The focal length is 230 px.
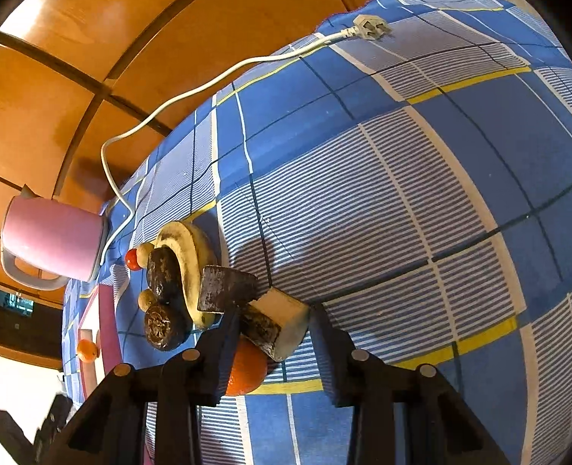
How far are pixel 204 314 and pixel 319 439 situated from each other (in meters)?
0.108

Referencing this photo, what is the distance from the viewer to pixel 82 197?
1.337 feet

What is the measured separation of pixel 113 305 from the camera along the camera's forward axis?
234mm

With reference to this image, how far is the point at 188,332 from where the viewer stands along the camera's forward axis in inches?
6.40

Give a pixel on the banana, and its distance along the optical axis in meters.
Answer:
(188,256), 0.160 meters

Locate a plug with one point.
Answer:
[371, 28]

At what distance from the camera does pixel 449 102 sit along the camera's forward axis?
118 mm

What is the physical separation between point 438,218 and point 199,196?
203 millimetres

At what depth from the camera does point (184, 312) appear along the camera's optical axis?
170 millimetres

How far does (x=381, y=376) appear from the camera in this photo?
6.2cm

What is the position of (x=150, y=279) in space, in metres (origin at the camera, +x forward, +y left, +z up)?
(0.177, 0.118, -0.039)

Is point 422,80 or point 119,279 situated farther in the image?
point 119,279

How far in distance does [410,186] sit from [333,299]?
3.03 inches

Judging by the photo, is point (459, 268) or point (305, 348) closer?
point (459, 268)

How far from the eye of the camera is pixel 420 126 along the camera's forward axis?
125 mm

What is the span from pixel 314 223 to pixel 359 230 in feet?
0.097

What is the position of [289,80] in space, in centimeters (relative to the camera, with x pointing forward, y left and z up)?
(21.5, -0.5, 16.5)

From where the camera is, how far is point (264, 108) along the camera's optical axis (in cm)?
21.5

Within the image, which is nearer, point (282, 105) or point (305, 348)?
point (305, 348)
